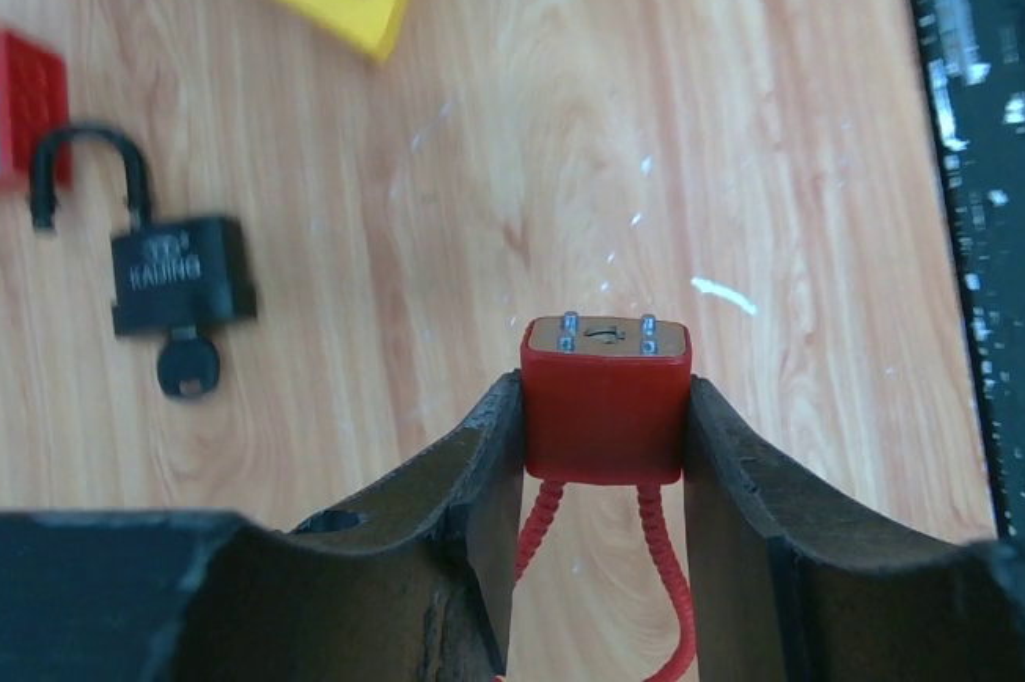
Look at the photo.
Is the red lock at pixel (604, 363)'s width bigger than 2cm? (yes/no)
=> yes
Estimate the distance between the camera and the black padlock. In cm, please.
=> The black padlock sits 29.0cm from the camera.
